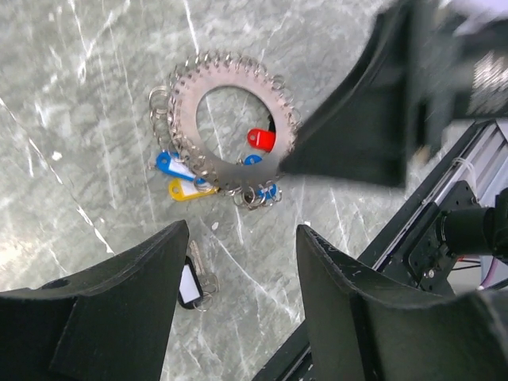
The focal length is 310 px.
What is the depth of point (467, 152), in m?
0.524
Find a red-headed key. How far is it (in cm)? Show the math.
Location: (262, 139)
Edge pixels: (247, 136), (274, 142)
Apparent span = sqrt((274 - 247)^2 + (142 - 136)^2) = 28 px
Real span ≈ 3.0 cm
Depth = focal length * real span / apparent span = 310 * 3.0 / 28 = 33.2 cm
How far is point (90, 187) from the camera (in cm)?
25.0
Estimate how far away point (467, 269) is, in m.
0.455
